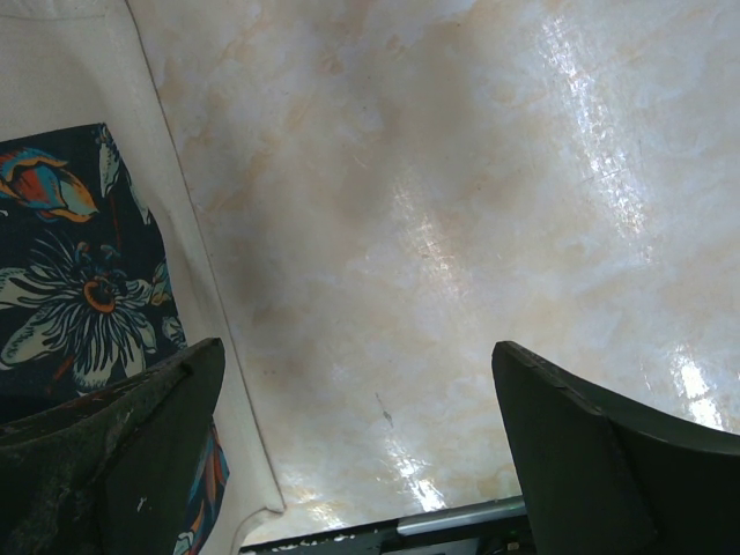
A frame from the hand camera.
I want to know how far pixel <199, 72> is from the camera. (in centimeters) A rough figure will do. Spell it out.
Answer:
Twenty-one centimetres
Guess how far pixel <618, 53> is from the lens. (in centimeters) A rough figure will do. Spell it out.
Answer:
Seventeen centimetres
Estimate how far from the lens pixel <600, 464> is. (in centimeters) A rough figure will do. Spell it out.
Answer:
Eight centimetres
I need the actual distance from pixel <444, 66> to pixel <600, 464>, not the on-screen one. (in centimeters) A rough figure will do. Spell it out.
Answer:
Sixteen centimetres
